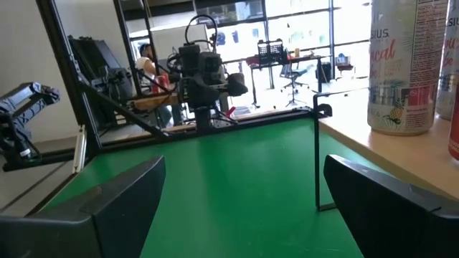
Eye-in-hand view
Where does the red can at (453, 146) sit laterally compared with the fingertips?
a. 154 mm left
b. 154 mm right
b.
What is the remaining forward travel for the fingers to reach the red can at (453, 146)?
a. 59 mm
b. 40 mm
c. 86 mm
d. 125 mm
a.
